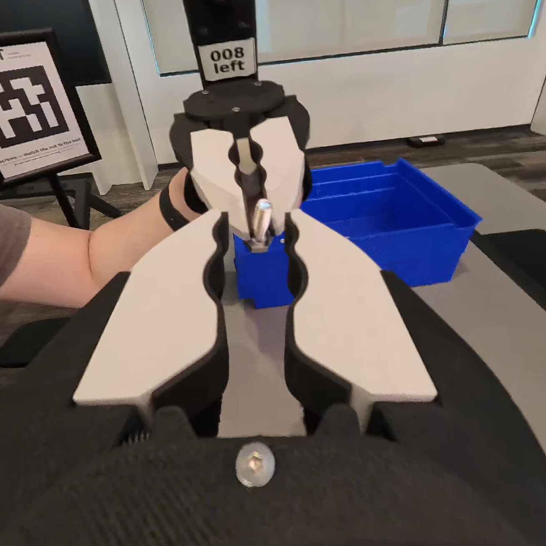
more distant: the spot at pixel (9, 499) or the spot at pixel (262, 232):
The spot at pixel (262, 232).
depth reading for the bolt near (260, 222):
0.16 m.
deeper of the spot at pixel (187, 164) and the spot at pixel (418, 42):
The spot at pixel (418, 42).
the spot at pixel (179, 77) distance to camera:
2.45 m.
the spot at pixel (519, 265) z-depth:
0.48 m.
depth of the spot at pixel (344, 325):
0.08 m.
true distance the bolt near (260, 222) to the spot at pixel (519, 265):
0.47 m.
